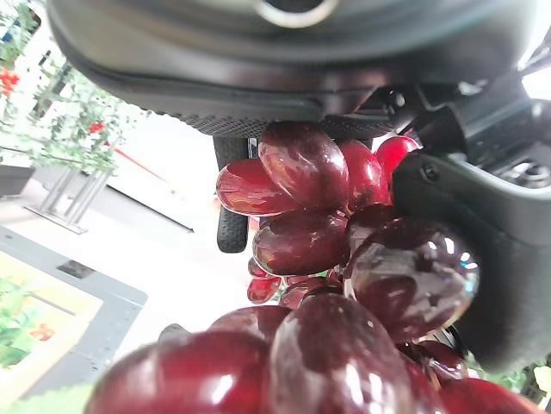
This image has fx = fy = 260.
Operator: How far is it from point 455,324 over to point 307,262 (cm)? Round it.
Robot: roughly 4 cm
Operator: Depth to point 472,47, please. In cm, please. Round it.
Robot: roughly 5 cm
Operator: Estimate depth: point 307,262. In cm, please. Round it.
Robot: roughly 8 cm
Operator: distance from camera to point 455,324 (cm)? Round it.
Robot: roughly 7 cm
